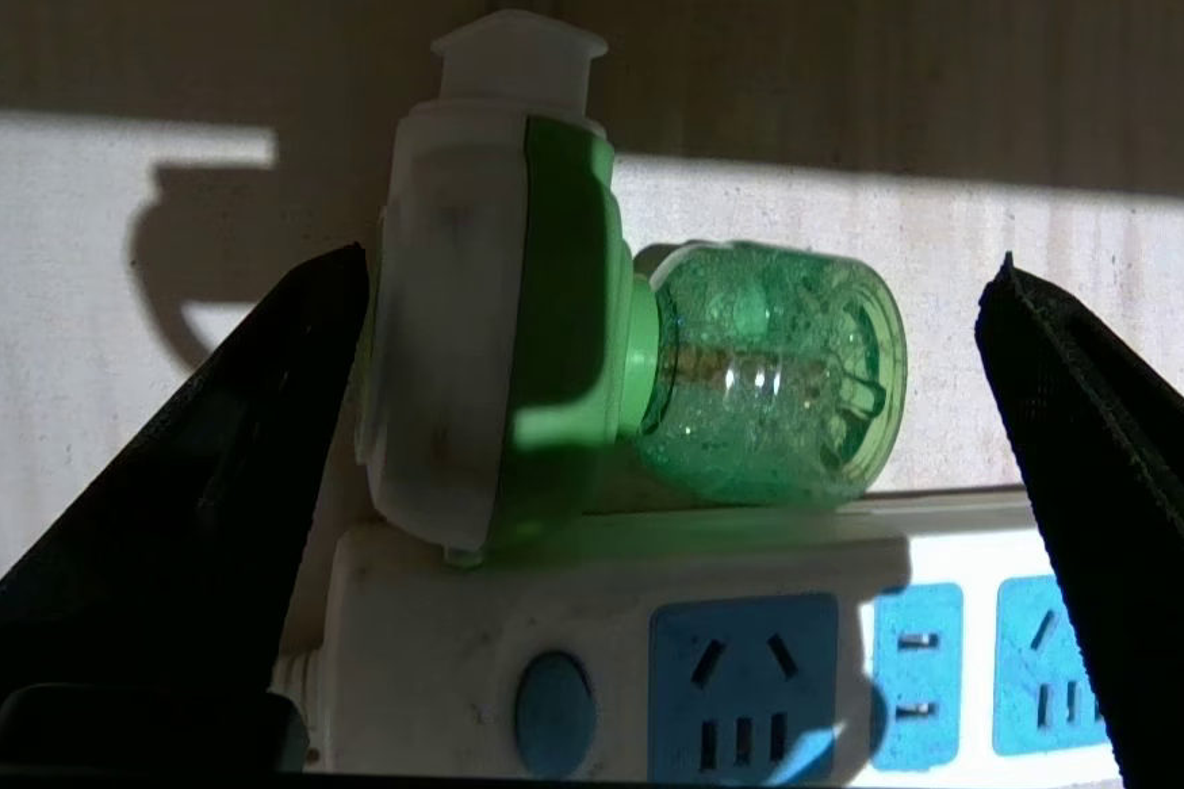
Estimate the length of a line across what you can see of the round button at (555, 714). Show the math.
True span ≈ 1.3 cm
Edge pixels: (513, 714), (596, 714)
Span in pixels = 596 - 513 = 83 px
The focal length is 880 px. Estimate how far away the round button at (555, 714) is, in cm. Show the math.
Depth = focal length × true span / span in pixels = 880 × 1.3 / 83 = 13.8 cm
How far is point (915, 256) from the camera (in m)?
0.185
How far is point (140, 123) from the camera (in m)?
0.150
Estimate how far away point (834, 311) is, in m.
0.146
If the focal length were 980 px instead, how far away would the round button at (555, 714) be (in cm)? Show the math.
Depth = focal length × true span / span in pixels = 980 × 1.3 / 83 = 15.3 cm
